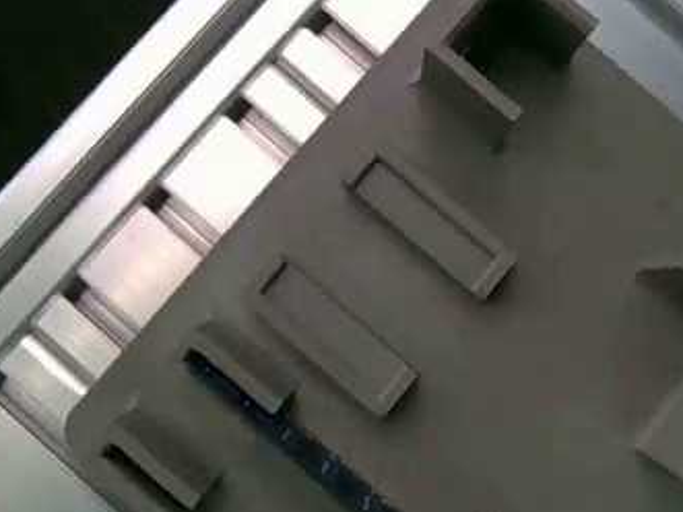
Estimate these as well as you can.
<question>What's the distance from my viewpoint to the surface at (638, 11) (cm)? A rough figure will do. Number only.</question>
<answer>26</answer>
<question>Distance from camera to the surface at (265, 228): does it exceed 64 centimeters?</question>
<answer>no</answer>
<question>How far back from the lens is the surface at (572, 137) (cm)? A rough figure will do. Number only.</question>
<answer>26</answer>
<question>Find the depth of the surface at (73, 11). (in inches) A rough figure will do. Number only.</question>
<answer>43</answer>
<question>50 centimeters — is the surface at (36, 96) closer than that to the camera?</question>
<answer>no</answer>
